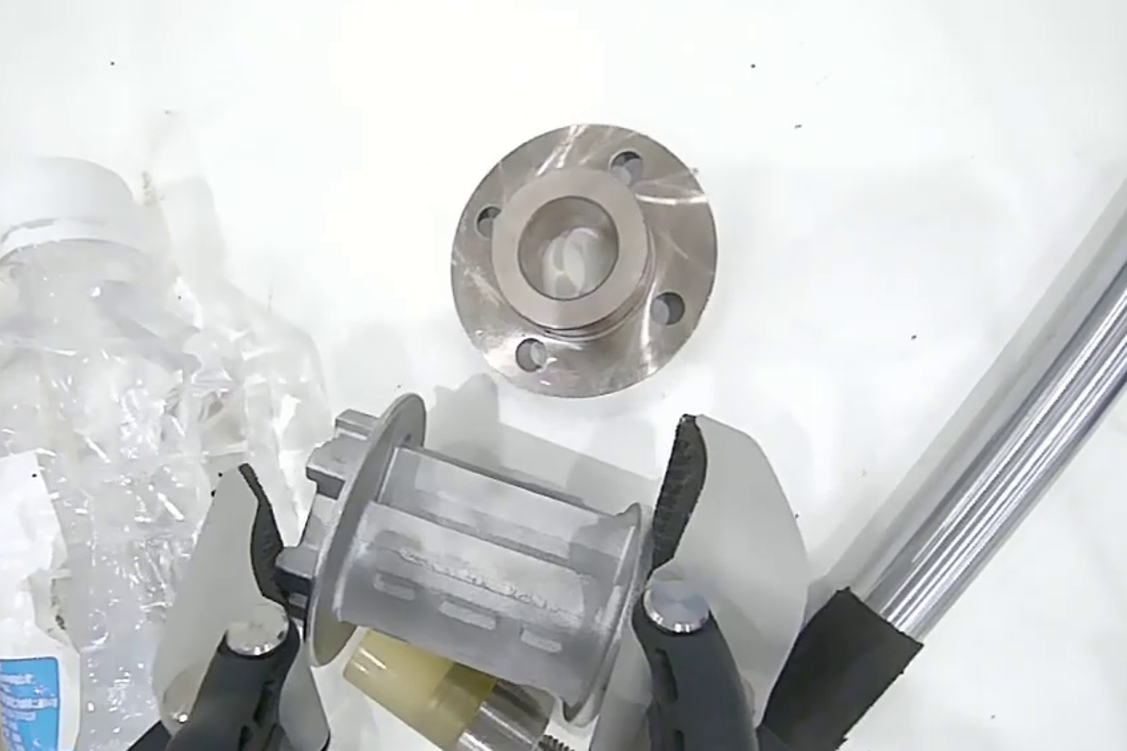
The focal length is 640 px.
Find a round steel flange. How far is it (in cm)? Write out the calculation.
Position in the image: (584, 253)
Endpoints: (584, 125), (584, 396)
Span in pixels = 396 - 125 = 271 px
Physical span ≈ 5.4 cm
Depth = focal length · physical span / span in pixels = 640 · 5.4 / 271 = 12.8 cm
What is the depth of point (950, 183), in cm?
11.9
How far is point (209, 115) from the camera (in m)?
0.158
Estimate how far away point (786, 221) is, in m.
0.128
